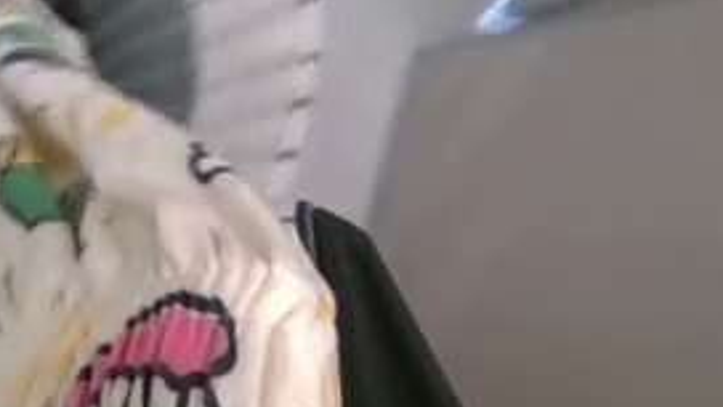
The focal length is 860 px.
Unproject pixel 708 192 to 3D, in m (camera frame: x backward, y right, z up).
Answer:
(-1.068, 0.392, 0.009)

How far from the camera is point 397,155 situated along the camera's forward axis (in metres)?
1.40

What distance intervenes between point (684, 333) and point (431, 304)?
331 millimetres

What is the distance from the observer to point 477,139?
1322 mm

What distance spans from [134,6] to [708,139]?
0.70 metres

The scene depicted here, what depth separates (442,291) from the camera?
1.21 meters

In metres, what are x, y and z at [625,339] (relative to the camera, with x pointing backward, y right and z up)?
(-1.029, 0.295, -0.157)

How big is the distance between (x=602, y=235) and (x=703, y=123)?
0.18 m

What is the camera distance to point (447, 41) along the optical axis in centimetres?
149.6

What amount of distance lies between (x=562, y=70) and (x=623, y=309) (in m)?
0.41

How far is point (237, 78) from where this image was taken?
2.290ft

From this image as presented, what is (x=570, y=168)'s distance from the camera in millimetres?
1200

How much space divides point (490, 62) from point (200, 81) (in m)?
0.76

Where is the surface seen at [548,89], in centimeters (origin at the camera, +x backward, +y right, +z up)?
(-130.3, 26.0, 16.1)

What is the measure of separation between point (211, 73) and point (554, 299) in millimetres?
573

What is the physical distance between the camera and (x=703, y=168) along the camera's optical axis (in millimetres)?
1087

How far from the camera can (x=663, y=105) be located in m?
1.17

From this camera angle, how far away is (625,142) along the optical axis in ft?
3.85
